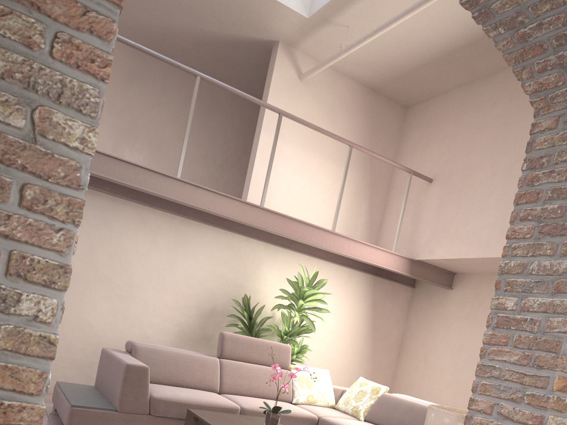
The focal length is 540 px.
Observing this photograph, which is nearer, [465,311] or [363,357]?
[465,311]

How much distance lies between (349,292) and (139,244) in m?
2.68

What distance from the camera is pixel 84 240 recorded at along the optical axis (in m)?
5.42

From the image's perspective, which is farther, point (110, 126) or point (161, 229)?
point (110, 126)

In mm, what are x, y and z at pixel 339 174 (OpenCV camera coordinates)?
(690, -445, 7014)

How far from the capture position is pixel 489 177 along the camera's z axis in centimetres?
587

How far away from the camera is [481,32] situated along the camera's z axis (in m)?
5.75

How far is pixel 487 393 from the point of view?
2.21m

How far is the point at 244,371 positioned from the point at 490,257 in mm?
2736

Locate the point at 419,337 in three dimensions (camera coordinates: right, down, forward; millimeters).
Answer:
(1789, 1597, 6896)

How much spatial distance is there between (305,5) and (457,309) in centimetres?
372

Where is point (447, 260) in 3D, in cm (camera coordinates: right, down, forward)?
(184, 52, 607)

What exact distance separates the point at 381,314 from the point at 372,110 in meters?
2.58

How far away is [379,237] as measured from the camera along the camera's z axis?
7216 millimetres

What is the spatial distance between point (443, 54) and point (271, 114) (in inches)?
76.2

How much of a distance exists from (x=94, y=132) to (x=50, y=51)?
170 millimetres

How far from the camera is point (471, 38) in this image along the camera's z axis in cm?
587

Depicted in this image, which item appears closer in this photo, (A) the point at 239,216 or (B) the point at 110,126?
(A) the point at 239,216

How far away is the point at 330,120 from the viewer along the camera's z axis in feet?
23.0

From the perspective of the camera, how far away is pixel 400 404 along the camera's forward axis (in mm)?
4614

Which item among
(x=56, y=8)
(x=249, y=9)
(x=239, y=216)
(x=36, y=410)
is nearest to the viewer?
(x=36, y=410)

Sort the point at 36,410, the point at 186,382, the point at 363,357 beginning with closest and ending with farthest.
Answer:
the point at 36,410 < the point at 186,382 < the point at 363,357

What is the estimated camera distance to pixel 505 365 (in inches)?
86.4
